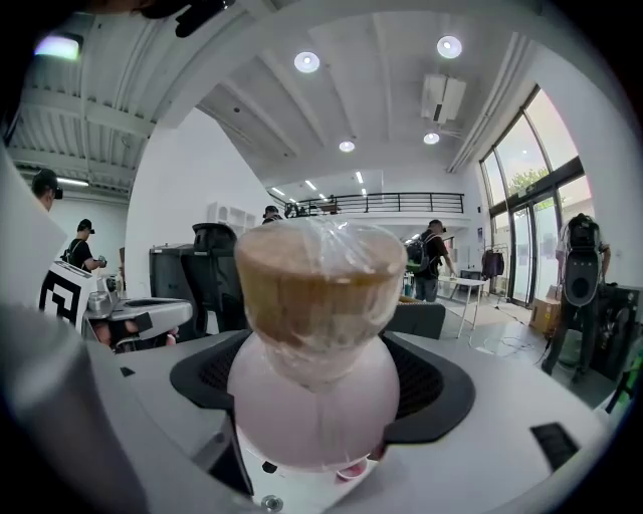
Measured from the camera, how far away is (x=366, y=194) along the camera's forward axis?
523.3 cm

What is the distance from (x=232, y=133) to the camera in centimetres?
367.1

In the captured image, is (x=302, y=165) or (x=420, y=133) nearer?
(x=420, y=133)

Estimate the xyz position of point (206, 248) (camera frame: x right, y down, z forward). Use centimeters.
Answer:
(-58.8, -4.2, 68.3)

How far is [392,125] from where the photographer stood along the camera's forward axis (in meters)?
3.505

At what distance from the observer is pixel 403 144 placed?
4.198m

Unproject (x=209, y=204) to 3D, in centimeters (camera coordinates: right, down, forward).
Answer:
(-182.1, -86.3, 211.9)

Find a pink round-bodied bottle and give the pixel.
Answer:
(313,397)

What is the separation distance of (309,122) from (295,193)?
2.822 m

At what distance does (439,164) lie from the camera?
404.7 cm

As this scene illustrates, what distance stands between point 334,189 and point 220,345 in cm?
612.9

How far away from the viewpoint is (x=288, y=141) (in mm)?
4498

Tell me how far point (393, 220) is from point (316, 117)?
159.41 inches

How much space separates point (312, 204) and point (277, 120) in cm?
324.3

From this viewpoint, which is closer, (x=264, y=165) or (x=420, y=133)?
(x=420, y=133)

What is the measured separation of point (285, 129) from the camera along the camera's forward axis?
4050 mm

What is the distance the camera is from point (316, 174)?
535.9 cm

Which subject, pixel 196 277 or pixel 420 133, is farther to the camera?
pixel 420 133
